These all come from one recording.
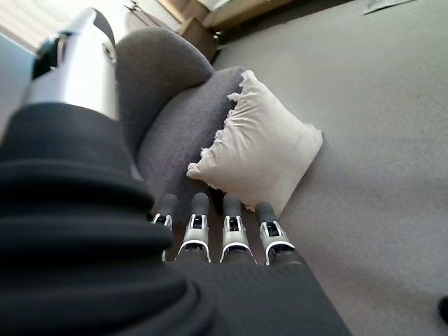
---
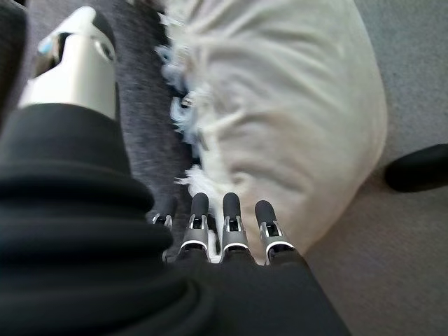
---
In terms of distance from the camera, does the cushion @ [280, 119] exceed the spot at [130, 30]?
No.
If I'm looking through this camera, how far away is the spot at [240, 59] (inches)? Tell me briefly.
Looks like 8.0 in.
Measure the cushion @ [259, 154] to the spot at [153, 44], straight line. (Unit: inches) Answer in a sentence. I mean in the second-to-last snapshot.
The distance is about 28.0 in.
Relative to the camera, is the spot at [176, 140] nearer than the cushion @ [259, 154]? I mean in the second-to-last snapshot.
No.
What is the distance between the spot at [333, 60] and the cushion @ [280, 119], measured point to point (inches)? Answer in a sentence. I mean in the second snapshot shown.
It's about 3.5 in.
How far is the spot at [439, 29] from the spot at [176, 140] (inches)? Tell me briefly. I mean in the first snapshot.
Close to 41.2 in.
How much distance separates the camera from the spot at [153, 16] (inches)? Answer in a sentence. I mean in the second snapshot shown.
The camera is 11.4 in from the spot at [153, 16].
